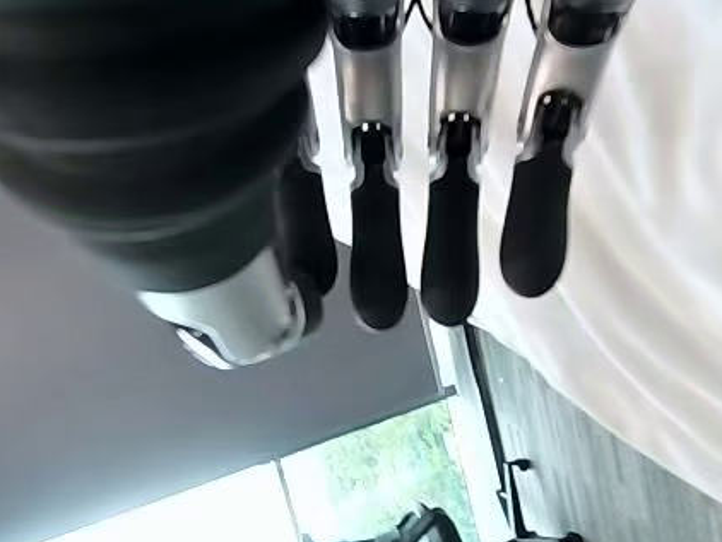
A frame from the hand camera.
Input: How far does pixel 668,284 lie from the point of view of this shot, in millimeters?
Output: 317
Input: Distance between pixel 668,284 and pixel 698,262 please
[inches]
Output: 1
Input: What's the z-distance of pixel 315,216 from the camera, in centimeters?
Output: 15
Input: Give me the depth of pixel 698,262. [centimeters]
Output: 29
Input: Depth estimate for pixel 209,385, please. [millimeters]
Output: 1813
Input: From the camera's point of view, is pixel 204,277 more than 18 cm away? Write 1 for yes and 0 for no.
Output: 0
